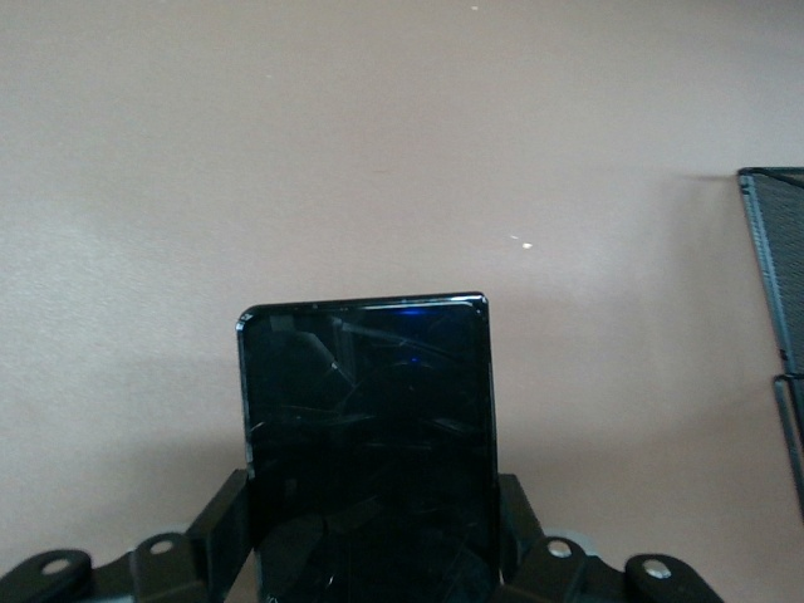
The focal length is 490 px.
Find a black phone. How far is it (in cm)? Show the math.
Location: (369, 398)
Endpoints: (247, 460), (496, 446)
Size in the image = sqrt((496 - 247)**2 + (460 - 446)**2) = 249 px
Actual size ~ 6.8 cm
Distance = focal length * actual size / size in the image = 490 * 6.8 / 249 = 13.4 cm
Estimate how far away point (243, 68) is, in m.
0.209
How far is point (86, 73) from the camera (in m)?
0.187
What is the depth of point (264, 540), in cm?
13.3
